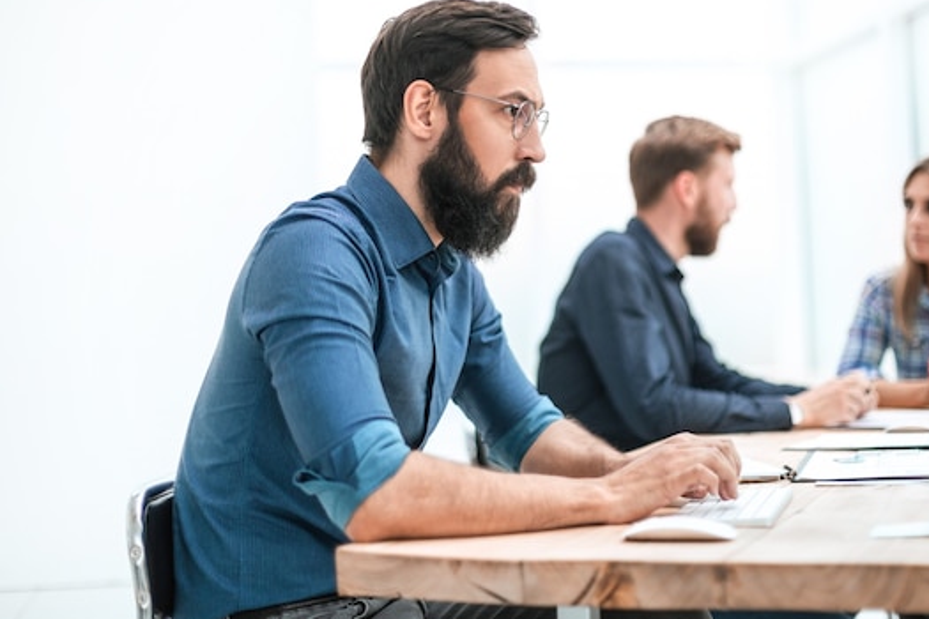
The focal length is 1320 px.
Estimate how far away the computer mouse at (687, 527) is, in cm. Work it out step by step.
Opposite edges: (624, 532), (737, 532)
Actual size: about 11.6 cm
Size in the image = 737 - 624 = 113 px
Distance = focal length * actual size / size in the image = 1320 * 11.6 / 113 = 135.5 cm
